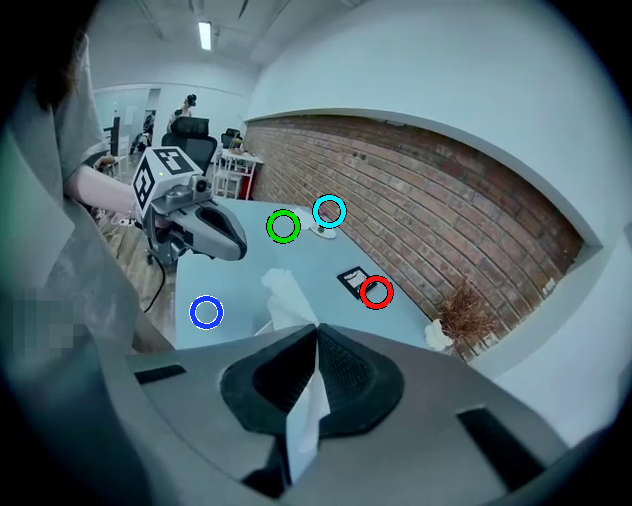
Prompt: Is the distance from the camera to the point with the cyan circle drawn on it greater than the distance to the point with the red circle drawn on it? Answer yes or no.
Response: yes

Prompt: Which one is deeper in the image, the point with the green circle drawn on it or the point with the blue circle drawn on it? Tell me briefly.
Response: the point with the green circle drawn on it

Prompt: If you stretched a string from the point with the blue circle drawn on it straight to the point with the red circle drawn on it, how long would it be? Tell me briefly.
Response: My estimate is 56.6 cm.

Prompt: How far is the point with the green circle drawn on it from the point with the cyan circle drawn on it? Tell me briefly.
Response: 42.9 cm

